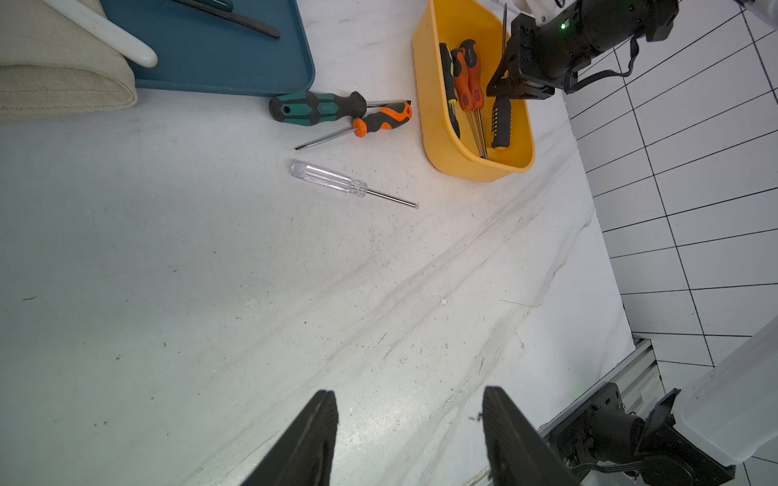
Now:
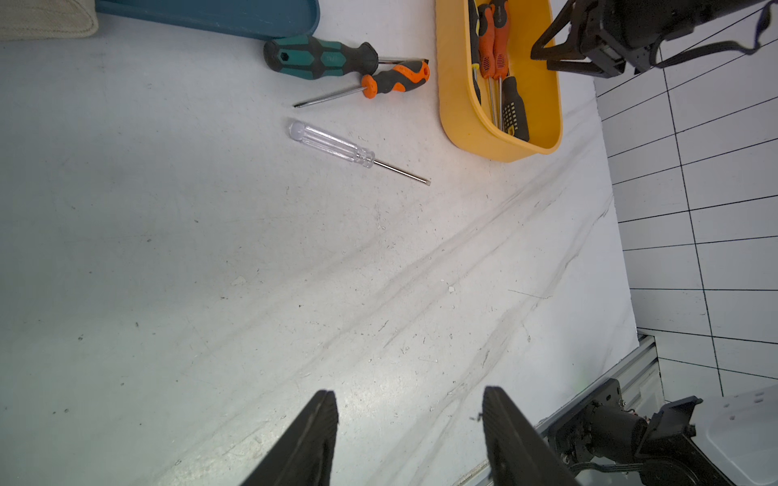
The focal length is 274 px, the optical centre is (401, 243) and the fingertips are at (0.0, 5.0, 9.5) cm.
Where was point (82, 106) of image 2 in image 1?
[122, 163]
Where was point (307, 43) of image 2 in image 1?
[305, 97]
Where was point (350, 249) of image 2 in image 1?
[349, 269]
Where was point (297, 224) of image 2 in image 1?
[301, 250]
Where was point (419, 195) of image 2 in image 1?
[409, 218]
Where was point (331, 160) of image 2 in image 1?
[329, 192]
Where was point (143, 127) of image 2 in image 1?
[170, 176]
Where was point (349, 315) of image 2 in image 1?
[350, 329]
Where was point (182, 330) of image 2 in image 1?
[203, 348]
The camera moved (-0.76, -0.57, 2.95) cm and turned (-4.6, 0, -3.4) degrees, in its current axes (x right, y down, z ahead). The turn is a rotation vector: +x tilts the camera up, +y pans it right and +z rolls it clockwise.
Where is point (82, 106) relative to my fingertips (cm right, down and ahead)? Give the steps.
Match in image 1: (122, 163)
Lens distortion: small
With the camera's turn undone = (122, 163) rotated by (4.6, 0, 3.4) degrees = (120, 121)
Shift in x = 120 - 82 = 38 px
Pixels from centre = 120 - 401 = -281 px
Depth = (focal length * move right - pixels from centre * move ahead) / shift = (274 * (-0.76) - (-281) * 2.95) / 38 = (-208.24 - (-828.95)) / 38 = 620.71 / 38 = 16.3 cm
Right of the camera ~ -19.1 cm
Down from the camera ~ -7.7 cm
From the fingertips = (right, down, depth) - fingertips = (-19.1, -7.7, 16.3) - (0.0, 5.0, 9.5) = (-19.1, -12.7, 6.8) cm
Between the fingers? no
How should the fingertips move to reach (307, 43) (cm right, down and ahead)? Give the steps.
Match in image 1: (305, 97)
Lens distortion: small, but non-square pixels can throw off triangulation
Estimated depth ~ 21.6 cm
Right of the camera ~ -7.5 cm
Down from the camera ~ -14.9 cm
From the fingertips = (right, down, depth) - fingertips = (-7.5, -14.9, 21.6) - (0.0, 5.0, 9.5) = (-7.5, -19.9, 12.1) cm
Between the fingers? no
